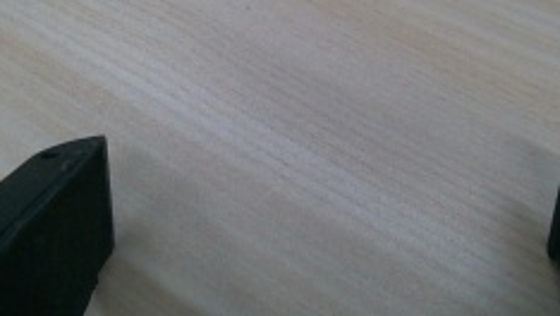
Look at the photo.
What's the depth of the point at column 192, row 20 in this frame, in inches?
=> It's about 4.9 inches away.
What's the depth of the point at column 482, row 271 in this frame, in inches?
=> It's about 3.9 inches away.
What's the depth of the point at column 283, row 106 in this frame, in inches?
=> It's about 4.5 inches away.
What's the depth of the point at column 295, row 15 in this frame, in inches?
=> It's about 4.9 inches away.
